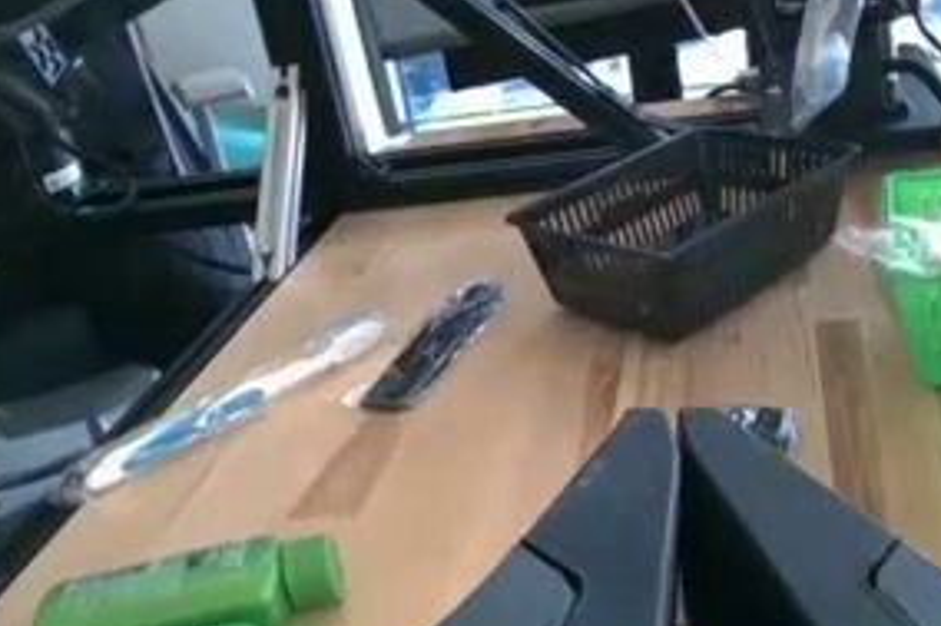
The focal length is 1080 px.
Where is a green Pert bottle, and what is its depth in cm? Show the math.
Position in the image: (250, 581)
Edges: (36, 608), (343, 576)
Size in pixels = √((343 - 36)² + (608 - 576)²) = 309 px
Actual size ≈ 10.1 cm
Distance from the camera = focal length · actual size / size in pixels = 1080 · 10.1 / 309 = 35.3 cm
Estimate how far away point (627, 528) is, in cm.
7.7
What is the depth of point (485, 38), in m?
0.718
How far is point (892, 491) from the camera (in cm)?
38.3
